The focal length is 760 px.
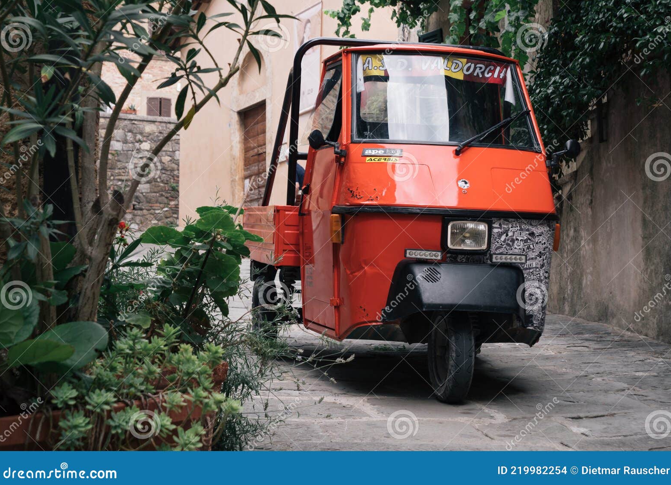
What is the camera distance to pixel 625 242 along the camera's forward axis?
746cm

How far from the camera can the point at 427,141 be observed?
4.52 m

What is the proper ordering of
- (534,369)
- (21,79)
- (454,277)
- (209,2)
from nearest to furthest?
(21,79)
(454,277)
(534,369)
(209,2)

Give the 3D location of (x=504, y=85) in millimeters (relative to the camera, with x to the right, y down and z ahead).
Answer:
(1099, -1021, 4931)

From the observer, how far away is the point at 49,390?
2168 mm

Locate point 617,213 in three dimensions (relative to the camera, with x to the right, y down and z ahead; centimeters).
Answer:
(284, -29, 765)

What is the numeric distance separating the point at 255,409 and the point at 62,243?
69.4 inches

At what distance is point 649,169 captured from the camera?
273 inches

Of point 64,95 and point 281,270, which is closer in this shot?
point 64,95

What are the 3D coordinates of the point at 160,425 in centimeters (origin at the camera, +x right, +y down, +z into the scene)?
(-50, 52, 217)

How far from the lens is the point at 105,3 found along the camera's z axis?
6.37 ft

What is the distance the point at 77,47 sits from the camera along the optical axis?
76.1 inches

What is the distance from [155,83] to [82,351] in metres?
31.8

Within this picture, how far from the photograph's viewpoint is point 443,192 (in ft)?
14.0

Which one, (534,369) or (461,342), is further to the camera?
(534,369)

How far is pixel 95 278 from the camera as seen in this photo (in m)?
2.31

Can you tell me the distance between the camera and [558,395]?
468cm

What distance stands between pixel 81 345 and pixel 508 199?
2.82m

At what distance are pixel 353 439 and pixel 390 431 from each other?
10.7 inches

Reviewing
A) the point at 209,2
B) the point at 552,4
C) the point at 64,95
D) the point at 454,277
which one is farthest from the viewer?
the point at 209,2

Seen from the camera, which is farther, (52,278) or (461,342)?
(461,342)

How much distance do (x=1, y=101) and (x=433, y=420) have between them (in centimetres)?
250

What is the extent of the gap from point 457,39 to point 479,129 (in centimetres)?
441
